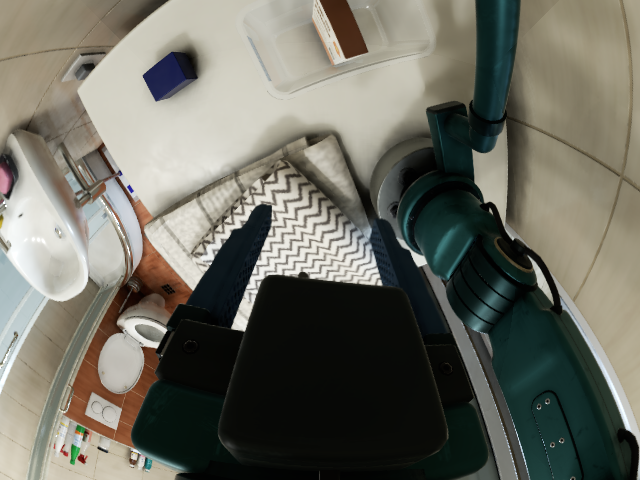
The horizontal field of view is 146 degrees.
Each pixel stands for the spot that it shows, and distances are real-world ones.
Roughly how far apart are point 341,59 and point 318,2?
0.055 meters

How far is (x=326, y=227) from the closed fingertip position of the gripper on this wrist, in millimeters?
132

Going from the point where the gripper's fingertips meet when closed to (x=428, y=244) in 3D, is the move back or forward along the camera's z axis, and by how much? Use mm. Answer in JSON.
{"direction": "forward", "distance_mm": 68}

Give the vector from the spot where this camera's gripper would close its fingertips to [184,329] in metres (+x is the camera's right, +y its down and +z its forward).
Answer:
(-0.038, 0.036, -0.110)

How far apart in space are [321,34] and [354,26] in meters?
0.086

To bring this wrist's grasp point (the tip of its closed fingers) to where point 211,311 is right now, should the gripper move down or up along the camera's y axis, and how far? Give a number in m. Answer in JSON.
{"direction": "down", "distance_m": 0.036}

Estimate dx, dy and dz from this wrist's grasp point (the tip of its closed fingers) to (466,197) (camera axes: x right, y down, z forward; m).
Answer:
(0.148, -0.032, 0.057)

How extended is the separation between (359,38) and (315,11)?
2.70 inches

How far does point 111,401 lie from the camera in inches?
40.13

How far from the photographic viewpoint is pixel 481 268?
16.6 centimetres

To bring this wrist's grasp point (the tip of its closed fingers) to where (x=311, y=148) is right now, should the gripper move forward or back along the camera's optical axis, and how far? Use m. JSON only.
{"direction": "forward", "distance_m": 0.117}

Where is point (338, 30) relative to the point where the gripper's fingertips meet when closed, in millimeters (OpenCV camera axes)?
(13, -147, -24)

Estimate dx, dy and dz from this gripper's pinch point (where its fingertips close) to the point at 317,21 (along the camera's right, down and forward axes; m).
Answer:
(-0.004, -0.206, 0.016)

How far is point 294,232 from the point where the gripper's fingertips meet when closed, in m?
0.148

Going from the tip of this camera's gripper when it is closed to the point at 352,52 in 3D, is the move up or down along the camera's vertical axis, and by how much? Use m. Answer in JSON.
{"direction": "up", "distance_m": 0.133}

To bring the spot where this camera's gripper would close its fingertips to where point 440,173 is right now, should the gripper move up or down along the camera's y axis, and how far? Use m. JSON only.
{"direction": "up", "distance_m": 0.061}

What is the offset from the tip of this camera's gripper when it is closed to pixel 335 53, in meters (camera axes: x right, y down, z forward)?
(0.013, -0.159, 0.018)

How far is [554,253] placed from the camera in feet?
0.964

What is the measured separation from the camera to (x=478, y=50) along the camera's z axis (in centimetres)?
9.8

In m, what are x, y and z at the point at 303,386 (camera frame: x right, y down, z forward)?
(-0.002, 0.020, 0.030)
